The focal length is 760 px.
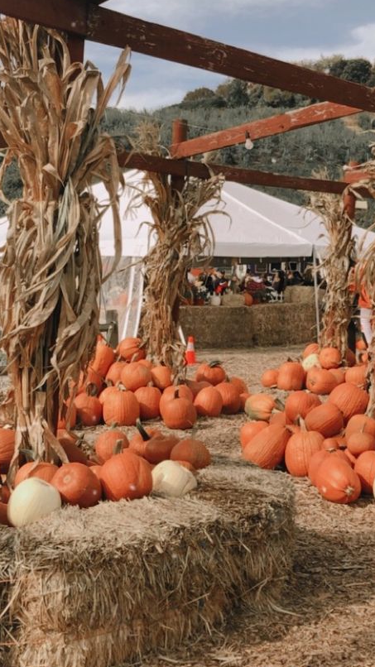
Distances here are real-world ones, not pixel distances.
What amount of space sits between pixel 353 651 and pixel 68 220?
1937 millimetres

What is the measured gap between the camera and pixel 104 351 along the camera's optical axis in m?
7.69

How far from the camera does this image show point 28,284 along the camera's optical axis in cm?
310

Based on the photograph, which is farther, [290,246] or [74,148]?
[290,246]

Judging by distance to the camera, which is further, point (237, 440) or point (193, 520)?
point (237, 440)

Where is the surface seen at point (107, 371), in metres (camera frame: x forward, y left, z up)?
(7.53, 0.79, -0.37)

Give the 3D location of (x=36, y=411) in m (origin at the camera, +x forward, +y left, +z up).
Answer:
(3.20, 0.63, -0.33)

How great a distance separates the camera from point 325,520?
4.15m

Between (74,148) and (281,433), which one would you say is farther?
(281,433)

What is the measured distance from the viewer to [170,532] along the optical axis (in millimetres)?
2635

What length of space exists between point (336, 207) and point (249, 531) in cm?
703

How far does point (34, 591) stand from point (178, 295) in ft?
18.3

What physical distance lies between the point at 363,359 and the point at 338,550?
4.60 m

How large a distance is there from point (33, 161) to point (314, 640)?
7.01 ft

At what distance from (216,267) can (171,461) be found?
1711 cm

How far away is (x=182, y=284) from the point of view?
26.1 feet

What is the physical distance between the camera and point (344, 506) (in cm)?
440

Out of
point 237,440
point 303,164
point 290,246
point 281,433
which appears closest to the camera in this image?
point 281,433

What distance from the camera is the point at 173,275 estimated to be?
7.77m

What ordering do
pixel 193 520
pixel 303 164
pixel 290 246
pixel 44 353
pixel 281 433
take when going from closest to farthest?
1. pixel 193 520
2. pixel 44 353
3. pixel 281 433
4. pixel 290 246
5. pixel 303 164

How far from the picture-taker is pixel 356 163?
9.68m

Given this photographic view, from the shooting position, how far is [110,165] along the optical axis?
3195mm

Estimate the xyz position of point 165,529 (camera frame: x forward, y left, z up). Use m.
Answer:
(2.64, 0.07, -0.68)
